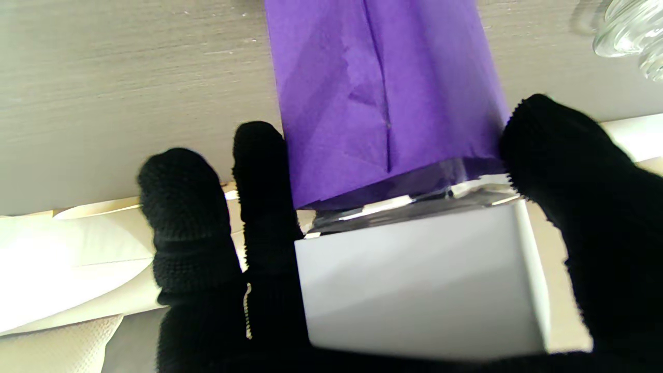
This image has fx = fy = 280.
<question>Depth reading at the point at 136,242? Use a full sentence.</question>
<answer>In camera coordinates, the point at 136,242 has a depth of 369 millimeters.</answer>
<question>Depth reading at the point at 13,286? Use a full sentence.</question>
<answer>In camera coordinates, the point at 13,286 has a depth of 342 millimeters.</answer>
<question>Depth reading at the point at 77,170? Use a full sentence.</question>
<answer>In camera coordinates, the point at 77,170 has a depth of 270 millimeters.</answer>
